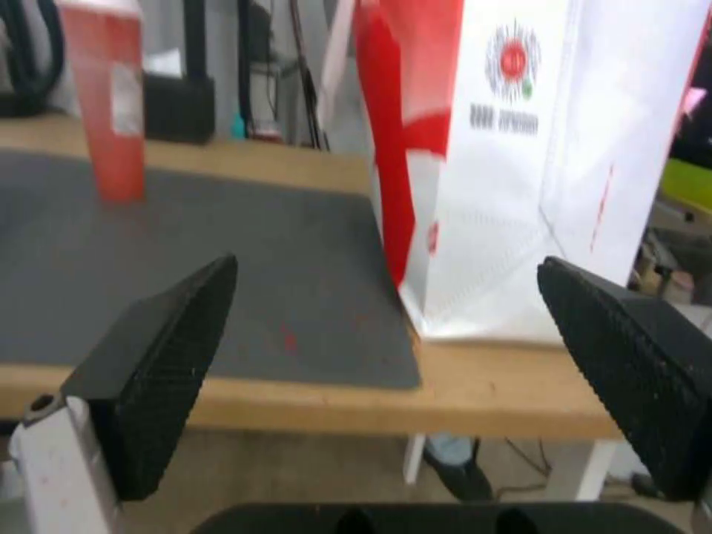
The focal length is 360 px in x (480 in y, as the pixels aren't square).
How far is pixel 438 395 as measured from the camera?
29.0cm

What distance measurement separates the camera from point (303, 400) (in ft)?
0.874

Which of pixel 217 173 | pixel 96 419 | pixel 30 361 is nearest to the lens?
pixel 96 419

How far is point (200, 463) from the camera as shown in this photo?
1.150 m

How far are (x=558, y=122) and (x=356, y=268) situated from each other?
0.772ft

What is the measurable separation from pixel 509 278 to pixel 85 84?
497mm

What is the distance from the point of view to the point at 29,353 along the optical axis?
0.257 meters

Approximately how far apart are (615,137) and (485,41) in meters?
0.125

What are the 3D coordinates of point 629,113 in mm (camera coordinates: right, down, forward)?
(222, -91, 290)

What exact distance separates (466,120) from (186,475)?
1.182 metres

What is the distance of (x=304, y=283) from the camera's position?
391mm

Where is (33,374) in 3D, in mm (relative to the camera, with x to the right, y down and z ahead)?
(-222, 58, 245)

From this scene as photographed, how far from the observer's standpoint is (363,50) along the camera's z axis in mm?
355

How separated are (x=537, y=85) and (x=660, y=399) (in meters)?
0.260

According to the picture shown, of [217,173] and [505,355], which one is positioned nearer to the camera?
[505,355]

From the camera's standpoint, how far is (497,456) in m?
1.273

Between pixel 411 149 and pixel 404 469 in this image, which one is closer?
pixel 411 149

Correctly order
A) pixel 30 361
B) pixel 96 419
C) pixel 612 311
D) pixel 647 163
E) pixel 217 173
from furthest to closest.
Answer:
pixel 217 173 → pixel 647 163 → pixel 30 361 → pixel 612 311 → pixel 96 419

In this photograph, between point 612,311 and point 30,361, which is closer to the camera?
point 612,311

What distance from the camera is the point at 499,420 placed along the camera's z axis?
28.9cm

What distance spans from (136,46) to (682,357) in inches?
21.03

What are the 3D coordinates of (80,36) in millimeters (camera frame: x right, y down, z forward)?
(-307, -188, 398)

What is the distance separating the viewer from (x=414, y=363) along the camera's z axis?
12.37 inches
